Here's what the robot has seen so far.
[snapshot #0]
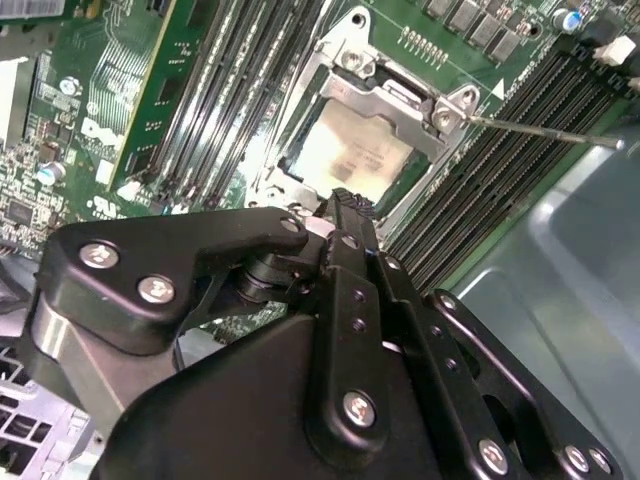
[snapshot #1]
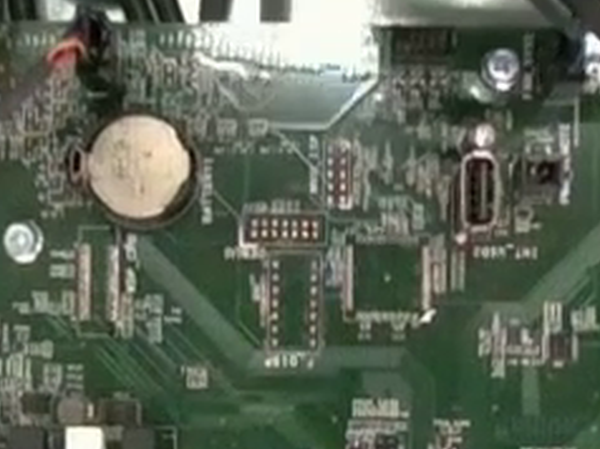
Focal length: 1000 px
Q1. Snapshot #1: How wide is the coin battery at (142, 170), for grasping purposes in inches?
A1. 0.8 inches

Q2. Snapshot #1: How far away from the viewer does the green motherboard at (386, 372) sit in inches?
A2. 7.8 inches

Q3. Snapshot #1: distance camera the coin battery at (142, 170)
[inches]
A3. 7.6 inches

